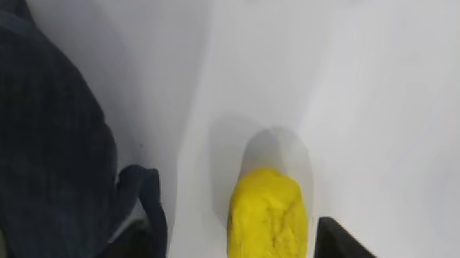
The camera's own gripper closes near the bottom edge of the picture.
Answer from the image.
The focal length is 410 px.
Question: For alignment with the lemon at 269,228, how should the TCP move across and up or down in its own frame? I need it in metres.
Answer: Right 0.023 m / down 0.052 m.

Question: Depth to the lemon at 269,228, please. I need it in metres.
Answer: About 0.223 m.

